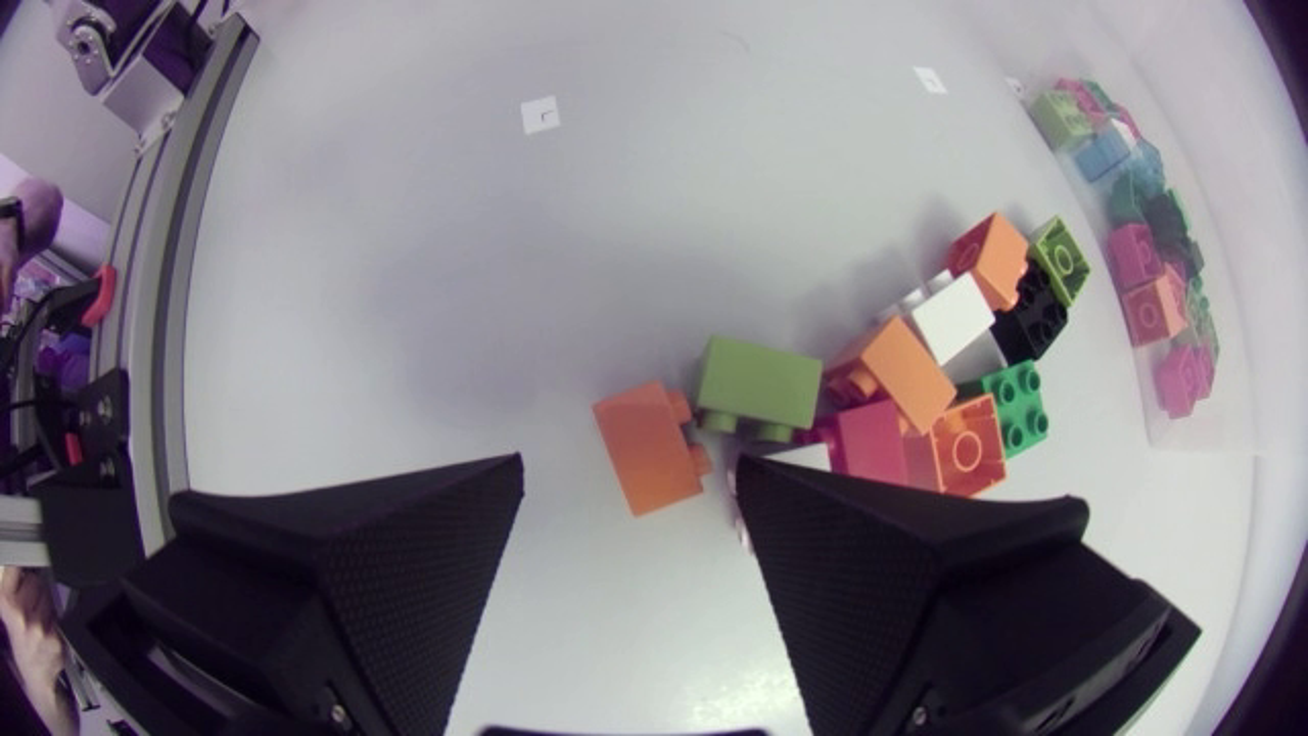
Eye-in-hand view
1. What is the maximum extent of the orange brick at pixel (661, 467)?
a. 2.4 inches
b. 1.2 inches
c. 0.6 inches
b
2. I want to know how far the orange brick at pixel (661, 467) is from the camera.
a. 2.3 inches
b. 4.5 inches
b
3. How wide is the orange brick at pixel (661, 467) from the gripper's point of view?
0.8 inches.
